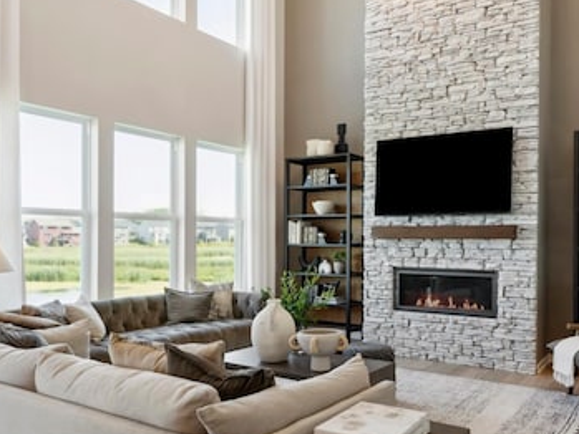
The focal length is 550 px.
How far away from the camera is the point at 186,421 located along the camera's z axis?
1.64 meters

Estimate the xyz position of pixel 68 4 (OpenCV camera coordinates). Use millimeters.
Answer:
(-1950, -1893, 5250)

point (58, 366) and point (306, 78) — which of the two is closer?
point (58, 366)

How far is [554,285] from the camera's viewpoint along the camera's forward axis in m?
5.40

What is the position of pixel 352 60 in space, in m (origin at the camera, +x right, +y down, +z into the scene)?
(0.82, -1.97, 7.01)

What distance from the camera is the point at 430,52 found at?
5763 mm

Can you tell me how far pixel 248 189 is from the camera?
6.99m

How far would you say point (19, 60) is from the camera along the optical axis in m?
4.82

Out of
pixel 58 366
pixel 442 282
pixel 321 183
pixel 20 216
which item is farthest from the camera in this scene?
pixel 321 183

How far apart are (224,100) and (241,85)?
0.37 meters

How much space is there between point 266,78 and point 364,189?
212cm

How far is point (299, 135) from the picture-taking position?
743cm

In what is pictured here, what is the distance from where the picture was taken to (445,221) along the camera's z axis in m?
5.59

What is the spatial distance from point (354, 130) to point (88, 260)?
3477mm

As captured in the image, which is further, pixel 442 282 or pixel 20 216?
pixel 442 282

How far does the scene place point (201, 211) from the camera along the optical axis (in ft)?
21.5

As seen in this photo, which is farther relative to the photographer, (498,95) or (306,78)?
(306,78)

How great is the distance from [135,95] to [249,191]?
1.81 meters

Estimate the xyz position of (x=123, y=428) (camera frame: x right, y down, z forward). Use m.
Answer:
(-0.51, 0.66, 1.72)

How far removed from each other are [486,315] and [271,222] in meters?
2.99

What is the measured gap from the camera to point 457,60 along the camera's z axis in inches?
220

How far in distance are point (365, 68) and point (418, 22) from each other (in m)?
0.78

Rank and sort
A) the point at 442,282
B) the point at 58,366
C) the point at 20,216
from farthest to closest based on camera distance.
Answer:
the point at 442,282, the point at 20,216, the point at 58,366
